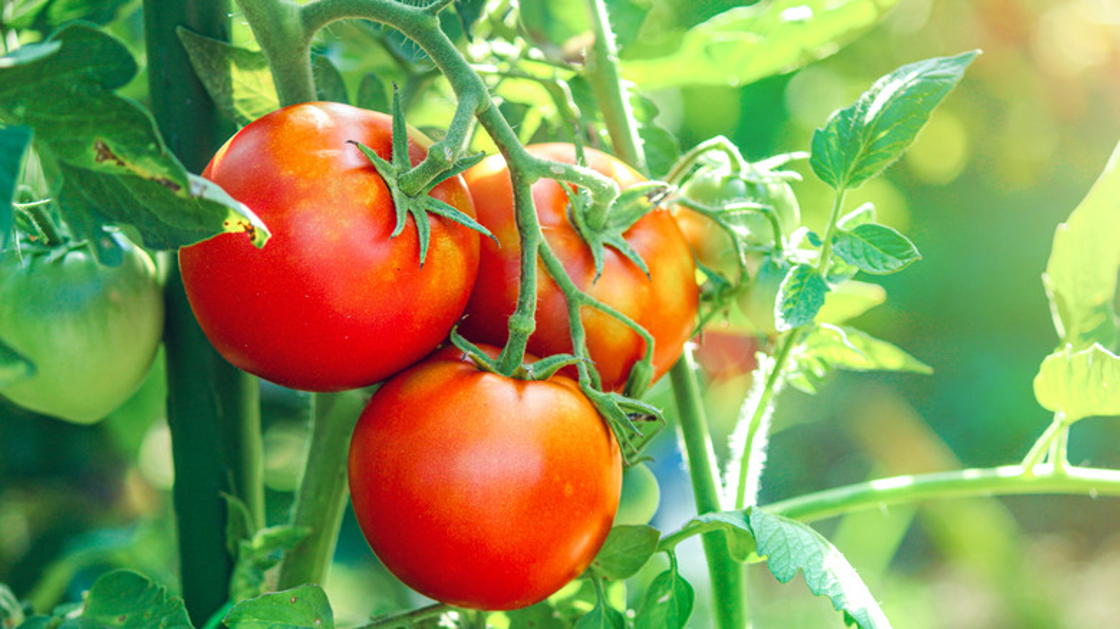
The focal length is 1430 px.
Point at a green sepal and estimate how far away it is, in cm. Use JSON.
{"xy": [422, 196], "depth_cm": 35.2}
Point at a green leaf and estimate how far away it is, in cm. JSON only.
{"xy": [883, 121], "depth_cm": 37.8}
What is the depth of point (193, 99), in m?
0.412
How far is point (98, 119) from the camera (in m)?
0.305
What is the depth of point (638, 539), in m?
0.390
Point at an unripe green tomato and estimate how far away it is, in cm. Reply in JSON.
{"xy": [750, 221], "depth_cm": 42.7}
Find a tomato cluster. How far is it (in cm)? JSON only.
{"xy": [386, 310], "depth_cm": 35.2}
